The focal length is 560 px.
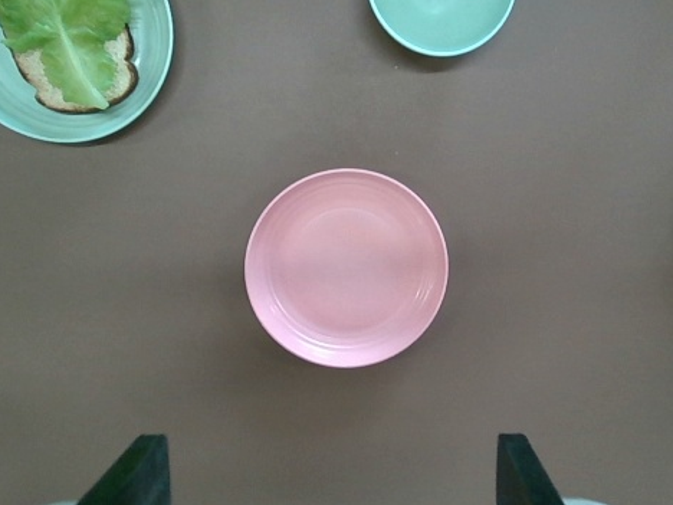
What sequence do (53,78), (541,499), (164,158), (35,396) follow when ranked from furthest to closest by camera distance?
(35,396)
(164,158)
(53,78)
(541,499)

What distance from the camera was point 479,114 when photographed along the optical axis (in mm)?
545

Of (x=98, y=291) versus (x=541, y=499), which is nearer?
(x=541, y=499)

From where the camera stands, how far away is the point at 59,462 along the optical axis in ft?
1.961

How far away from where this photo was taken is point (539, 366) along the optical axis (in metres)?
0.593

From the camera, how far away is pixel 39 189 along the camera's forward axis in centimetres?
54.8

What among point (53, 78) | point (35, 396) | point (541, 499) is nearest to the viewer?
point (541, 499)

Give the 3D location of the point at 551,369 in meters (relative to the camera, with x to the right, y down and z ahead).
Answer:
(0.234, 0.126, 0.594)

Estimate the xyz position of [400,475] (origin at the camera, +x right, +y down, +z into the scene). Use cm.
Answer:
(7.1, 24.3, 61.2)

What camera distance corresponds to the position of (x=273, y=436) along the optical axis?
600 millimetres

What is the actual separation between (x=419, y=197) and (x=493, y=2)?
7.55 inches

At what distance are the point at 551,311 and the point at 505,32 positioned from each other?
291 millimetres

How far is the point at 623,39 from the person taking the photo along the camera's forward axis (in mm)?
534

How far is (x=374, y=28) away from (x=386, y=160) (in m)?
0.127

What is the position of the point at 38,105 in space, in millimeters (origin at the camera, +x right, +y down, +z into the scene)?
(-273, -135, 521)

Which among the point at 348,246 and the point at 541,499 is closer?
the point at 541,499

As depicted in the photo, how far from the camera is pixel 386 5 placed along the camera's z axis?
501 millimetres

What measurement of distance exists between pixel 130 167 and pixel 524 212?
1.295 ft

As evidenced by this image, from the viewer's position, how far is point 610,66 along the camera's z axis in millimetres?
539

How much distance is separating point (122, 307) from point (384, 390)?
0.921ft

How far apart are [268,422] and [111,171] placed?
299 millimetres

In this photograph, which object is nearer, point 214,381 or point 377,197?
point 377,197

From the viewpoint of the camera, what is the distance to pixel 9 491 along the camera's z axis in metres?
0.602
